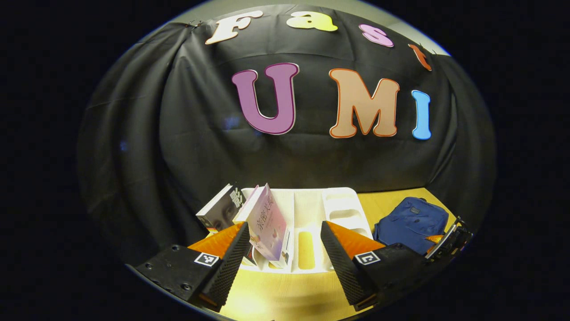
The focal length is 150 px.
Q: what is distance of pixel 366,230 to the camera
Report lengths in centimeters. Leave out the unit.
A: 25.4
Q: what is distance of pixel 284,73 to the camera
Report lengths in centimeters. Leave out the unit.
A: 34.4
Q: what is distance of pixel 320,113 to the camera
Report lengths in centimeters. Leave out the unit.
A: 47.7
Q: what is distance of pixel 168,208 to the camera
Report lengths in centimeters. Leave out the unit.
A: 48.0
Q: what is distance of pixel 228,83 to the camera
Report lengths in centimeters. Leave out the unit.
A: 43.6
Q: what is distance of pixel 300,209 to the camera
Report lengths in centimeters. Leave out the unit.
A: 43.4
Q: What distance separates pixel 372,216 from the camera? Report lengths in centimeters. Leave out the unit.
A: 48.1
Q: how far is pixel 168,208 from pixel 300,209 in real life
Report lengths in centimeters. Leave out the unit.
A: 61.4
